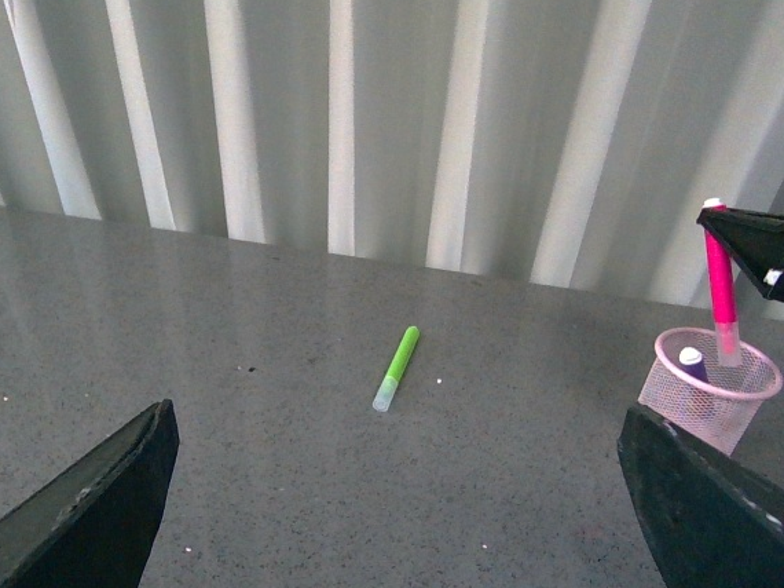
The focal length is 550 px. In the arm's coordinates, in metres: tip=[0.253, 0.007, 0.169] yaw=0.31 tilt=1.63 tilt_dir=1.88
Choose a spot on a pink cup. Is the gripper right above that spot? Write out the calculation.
Pink cup: at (711, 402)
Where the gripper would land: below the image
Offset right in the image: about 0.275 m
Offset up in the image: about 0.252 m
Image right, in the arm's axes = (cos(yaw), sin(yaw)) = (cos(0.31), sin(0.31)) = (0.952, 0.305)
Image up, in the arm's axes = (-sin(yaw), cos(yaw)) = (-0.305, 0.952)
Move = offset right * image right + offset up * image up = 0.275 * (0.952, 0.305) + 0.252 * (-0.305, 0.952) = (0.185, 0.324) m
Goal = tip + move = (0.253, 0.007) + (0.185, 0.324) = (0.438, 0.331) m
Distance to move = sqrt(0.185^2 + 0.324^2) = 0.373 m
Lined up (within 0.02 m)? 0.373 >= 0.02, so no
